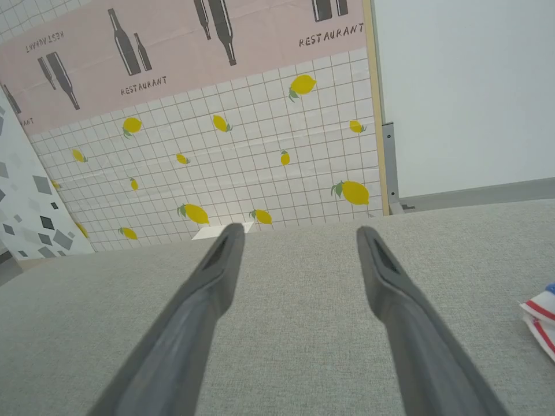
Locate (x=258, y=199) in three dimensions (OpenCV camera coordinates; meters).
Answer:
(-0.065, -0.030, 1.013)

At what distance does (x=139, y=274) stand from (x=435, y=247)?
1.356ft

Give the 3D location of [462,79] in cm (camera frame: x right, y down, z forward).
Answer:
(60.3, -41.9, 88.6)

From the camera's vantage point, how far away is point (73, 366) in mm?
294

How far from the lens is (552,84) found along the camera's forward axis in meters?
0.84

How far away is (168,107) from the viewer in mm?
932

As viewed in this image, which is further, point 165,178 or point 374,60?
point 165,178

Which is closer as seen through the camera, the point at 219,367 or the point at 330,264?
the point at 219,367

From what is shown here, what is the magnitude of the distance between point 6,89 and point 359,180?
1.30 meters

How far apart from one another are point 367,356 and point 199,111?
0.88 meters

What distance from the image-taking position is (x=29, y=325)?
38.3 centimetres

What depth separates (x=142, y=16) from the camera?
82.7 cm

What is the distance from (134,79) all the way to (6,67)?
0.51 m

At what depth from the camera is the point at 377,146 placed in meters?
0.85

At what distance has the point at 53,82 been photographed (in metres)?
0.98

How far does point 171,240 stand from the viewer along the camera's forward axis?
3.882ft

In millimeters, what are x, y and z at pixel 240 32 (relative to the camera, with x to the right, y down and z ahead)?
(-102, -492, 794)

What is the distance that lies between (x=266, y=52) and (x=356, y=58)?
25.3cm

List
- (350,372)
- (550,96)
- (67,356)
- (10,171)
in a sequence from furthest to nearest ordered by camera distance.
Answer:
(10,171) → (550,96) → (67,356) → (350,372)

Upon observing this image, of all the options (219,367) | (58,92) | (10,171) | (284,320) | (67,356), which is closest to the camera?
(219,367)

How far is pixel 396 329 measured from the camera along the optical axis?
0.07 metres

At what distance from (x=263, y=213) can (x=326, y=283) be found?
28.86 inches

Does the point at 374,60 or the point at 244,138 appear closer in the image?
the point at 374,60
